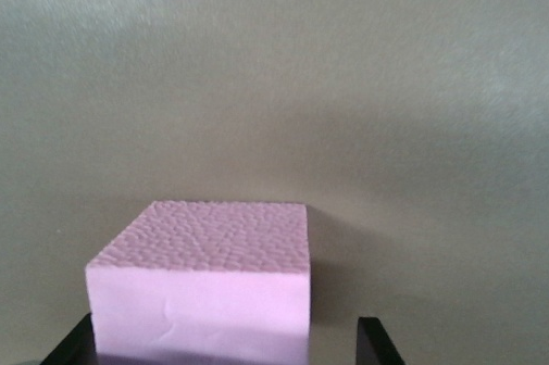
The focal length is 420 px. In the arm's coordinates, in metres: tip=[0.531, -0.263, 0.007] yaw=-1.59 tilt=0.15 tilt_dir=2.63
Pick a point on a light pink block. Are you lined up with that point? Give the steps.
Light pink block: at (199, 290)
Spot straight below the gripper: (233, 337)
Gap right in the image ~ -0.002 m
Gap up in the image ~ 0.044 m
Image right, in the arm's axes = (cos(yaw), sin(yaw)) = (cos(-1.59), sin(-1.59)) = (-0.019, -1.000)
Image up, in the arm's axes = (-sin(yaw), cos(yaw)) = (1.000, -0.019)
Move = gap right * image right + gap up * image up = -0.002 * (-0.019, -1.000) + 0.044 * (1.000, -0.019) = (0.044, 0.001) m
New position = tip + move = (0.531, -0.263) + (0.044, 0.001) = (0.575, -0.262) m
Length of the move = sqrt(0.044**2 + 0.001**2) = 0.044 m
Lined up (within 0.02 m)? 0.044 >= 0.02, so no
